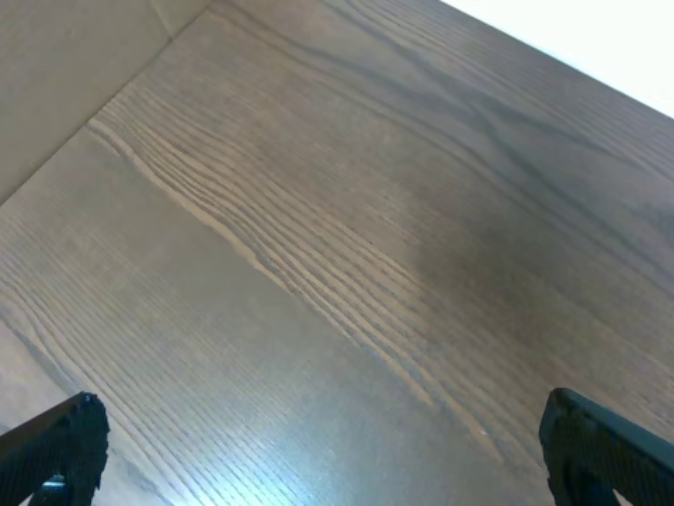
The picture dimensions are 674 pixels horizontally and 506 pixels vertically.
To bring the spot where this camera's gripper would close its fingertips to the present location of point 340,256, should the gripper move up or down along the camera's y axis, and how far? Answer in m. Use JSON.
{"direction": "up", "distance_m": 0.031}

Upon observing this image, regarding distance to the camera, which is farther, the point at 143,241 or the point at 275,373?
the point at 143,241

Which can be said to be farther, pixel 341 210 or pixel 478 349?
pixel 341 210

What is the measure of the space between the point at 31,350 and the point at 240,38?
1.269ft

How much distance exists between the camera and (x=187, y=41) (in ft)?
1.670

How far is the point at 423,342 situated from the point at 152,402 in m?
0.237

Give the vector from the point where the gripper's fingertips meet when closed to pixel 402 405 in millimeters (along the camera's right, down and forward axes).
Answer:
(58, 90, 277)

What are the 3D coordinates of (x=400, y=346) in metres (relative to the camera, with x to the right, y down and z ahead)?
(0.053, 0.079, 0.388)

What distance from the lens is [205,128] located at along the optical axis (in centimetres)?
46.9

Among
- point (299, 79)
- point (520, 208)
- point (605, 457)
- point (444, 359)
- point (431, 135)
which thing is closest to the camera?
point (605, 457)

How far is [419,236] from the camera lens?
16.48 inches

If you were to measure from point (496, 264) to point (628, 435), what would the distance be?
347 millimetres

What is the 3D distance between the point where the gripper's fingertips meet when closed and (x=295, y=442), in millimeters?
298

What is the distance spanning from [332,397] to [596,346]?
219 mm

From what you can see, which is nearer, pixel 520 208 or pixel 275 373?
pixel 275 373

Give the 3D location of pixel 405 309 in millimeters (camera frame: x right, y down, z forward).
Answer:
(58, 49, 397)

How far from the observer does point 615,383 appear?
0.370 metres

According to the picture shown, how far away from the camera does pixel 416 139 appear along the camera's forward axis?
1.482 ft

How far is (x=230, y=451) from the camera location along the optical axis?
14.40 inches

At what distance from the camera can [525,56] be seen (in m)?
0.476

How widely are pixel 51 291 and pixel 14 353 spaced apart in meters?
0.063

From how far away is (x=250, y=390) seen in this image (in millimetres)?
381

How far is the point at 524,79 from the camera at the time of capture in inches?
18.38

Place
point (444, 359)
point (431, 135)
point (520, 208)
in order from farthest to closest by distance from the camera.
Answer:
point (431, 135)
point (520, 208)
point (444, 359)

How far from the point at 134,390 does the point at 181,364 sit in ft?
0.152

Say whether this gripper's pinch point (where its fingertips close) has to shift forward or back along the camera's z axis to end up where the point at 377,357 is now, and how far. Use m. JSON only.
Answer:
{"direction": "forward", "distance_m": 0.290}

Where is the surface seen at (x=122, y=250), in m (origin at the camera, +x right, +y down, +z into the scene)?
(-0.207, -0.002, 0.428)
